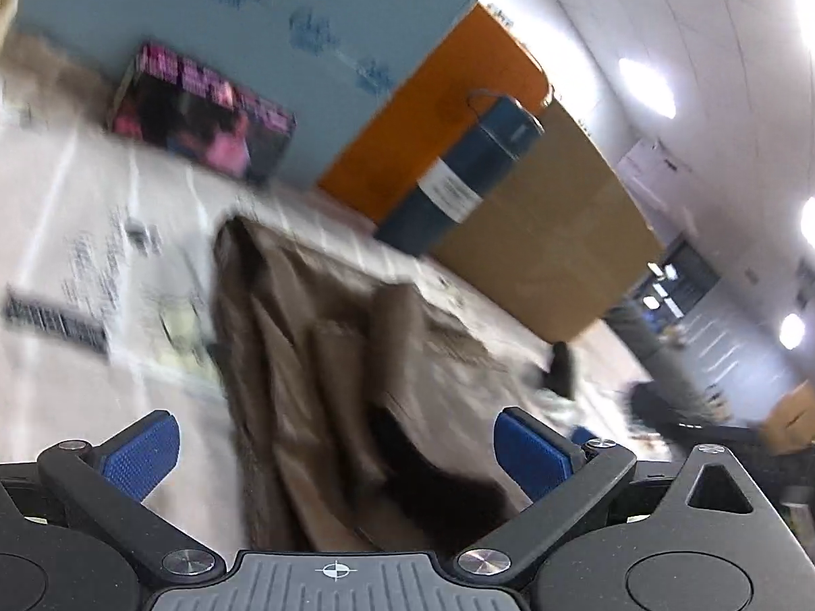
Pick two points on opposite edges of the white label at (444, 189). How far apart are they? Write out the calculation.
True size ≈ 6.5 cm
Edges: (427, 172), (470, 213)
Size in the image = √((470 - 427)² + (213 - 172)²) = 59 px
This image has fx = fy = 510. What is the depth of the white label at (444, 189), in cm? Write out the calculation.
Distance = focal length · true size / size in the image = 510 · 6.5 / 59 = 56.2 cm
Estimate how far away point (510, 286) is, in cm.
73.4
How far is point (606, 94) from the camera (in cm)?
481.1
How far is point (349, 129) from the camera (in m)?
0.480
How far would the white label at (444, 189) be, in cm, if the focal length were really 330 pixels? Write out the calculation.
Distance = focal length · true size / size in the image = 330 · 6.5 / 59 = 36.4 cm
